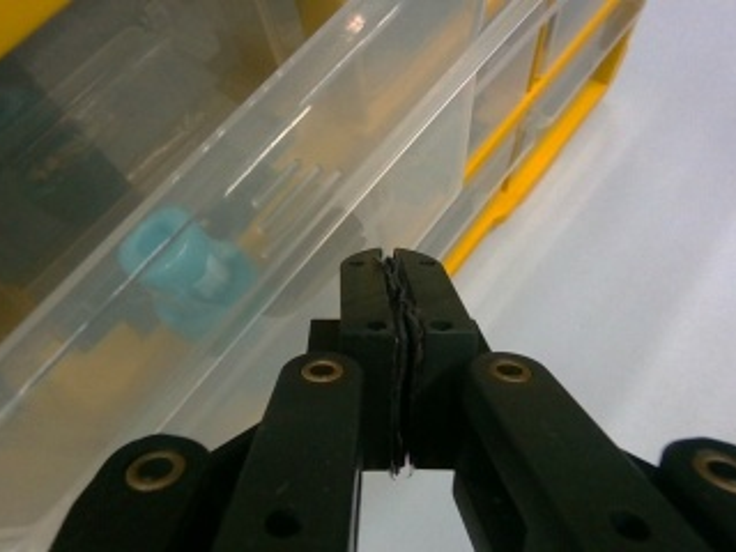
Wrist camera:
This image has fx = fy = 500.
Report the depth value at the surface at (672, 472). 6.0 cm
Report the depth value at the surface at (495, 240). 36.9 cm
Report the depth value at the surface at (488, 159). 26.6 cm
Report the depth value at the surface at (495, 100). 23.0 cm
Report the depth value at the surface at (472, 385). 7.5 cm
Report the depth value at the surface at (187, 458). 5.9 cm
